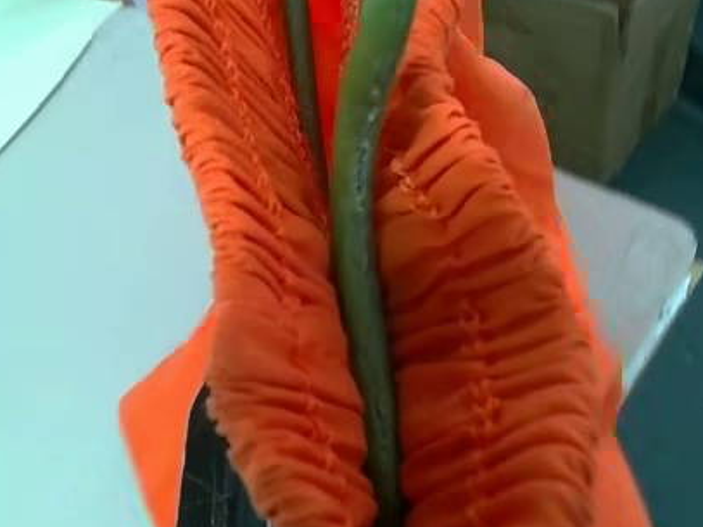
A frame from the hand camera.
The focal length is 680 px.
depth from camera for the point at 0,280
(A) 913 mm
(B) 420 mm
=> B
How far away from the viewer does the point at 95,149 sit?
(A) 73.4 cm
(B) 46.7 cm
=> B
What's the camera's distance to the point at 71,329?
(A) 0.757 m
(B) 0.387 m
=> B
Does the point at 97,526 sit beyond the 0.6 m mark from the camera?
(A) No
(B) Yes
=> A
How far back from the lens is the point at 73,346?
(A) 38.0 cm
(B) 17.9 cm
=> A
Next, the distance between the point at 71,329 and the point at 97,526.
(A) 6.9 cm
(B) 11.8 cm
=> B
